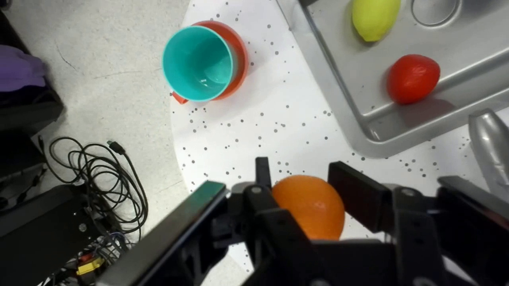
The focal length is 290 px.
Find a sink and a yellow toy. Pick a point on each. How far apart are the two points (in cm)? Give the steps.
Sink: at (348, 131), depth ≈ 24.9 cm
Yellow toy: at (375, 18), depth ≈ 25.8 cm
Difference in the image plane ≈ 10.4 cm
Depth difference = 25.8 - 24.9 = 0.9 cm
Straight-line distance = √(difference in the image plane² + depth difference²) = √(10.4² + 0.9²) = 10.4 cm
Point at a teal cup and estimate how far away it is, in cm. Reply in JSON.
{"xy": [199, 64], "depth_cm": 24.3}
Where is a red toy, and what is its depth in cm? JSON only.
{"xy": [413, 78], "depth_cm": 26.3}
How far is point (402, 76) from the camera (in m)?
0.27
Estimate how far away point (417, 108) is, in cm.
27.1
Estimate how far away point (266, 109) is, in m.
0.27
